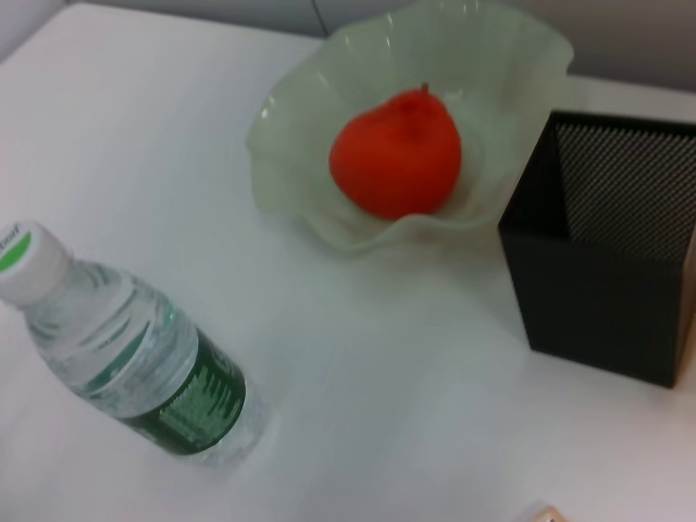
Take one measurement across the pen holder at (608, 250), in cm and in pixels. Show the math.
Physical size ~ 12.1 cm
Edges: (589, 364), (609, 115)
Size in the image = sqrt((609 - 589)**2 + (364 - 115)**2) = 250 px
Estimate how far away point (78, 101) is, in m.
0.66
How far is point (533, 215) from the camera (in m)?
0.30
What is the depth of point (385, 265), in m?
0.41
